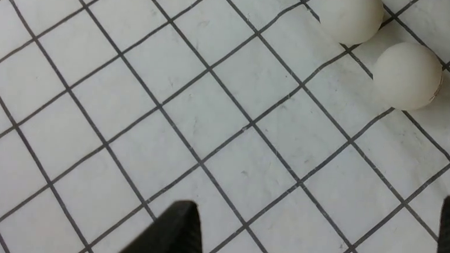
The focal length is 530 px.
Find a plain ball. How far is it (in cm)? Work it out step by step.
Position in the image: (408, 71)
Opposite edges: (384, 100), (431, 52)
Apparent span = √((431 - 384)² + (100 - 52)²) = 67 px
Physical span ≈ 3.8 cm
Distance from the camera = focal length · physical span / apparent span = 530 · 3.8 / 67 = 30.1 cm
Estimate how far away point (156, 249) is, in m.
0.092
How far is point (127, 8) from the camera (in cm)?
36.9
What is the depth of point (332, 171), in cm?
31.5
